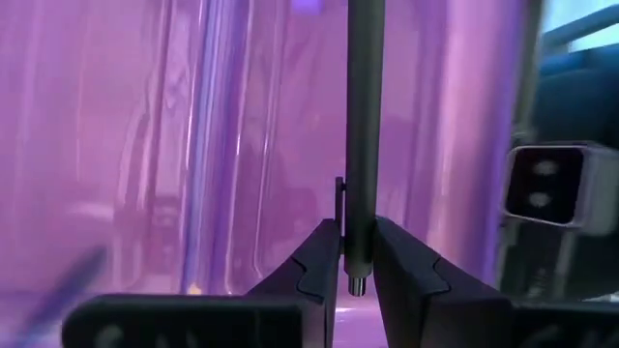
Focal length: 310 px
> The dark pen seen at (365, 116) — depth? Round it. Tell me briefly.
Roughly 0.09 m.
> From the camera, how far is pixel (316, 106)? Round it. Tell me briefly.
0.16 m from the camera.
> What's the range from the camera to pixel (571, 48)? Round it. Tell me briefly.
Depth: 0.20 m.
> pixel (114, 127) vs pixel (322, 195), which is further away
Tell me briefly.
Pixel (322, 195) is the more distant one.
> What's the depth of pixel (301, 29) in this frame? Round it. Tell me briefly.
Its depth is about 0.15 m.
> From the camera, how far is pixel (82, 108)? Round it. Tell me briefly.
Looks like 0.13 m.
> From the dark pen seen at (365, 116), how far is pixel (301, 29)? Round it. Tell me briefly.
Around 0.08 m.
